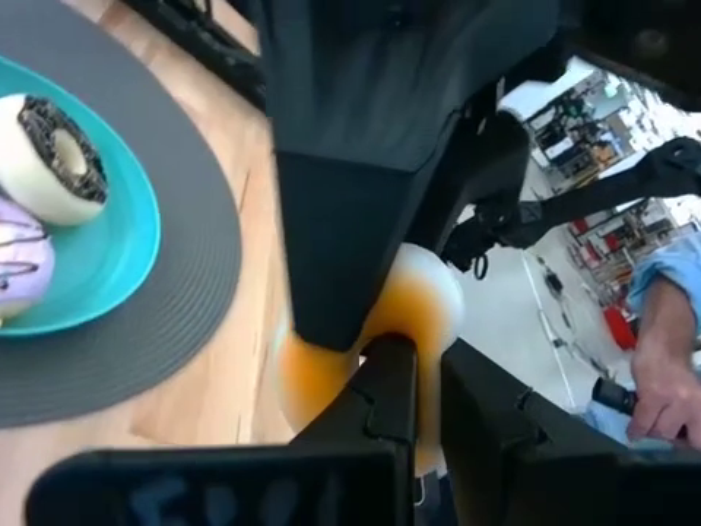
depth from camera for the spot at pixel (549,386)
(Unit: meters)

Approx. 3.203 m.

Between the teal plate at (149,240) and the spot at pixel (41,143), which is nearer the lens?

The spot at pixel (41,143).

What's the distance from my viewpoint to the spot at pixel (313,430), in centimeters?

Approx. 6.2 cm.

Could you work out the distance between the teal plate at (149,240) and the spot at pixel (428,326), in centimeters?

Approx. 30.1 cm.

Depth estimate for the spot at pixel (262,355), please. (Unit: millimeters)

Approx. 409 mm.

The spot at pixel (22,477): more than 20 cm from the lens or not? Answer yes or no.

Yes.

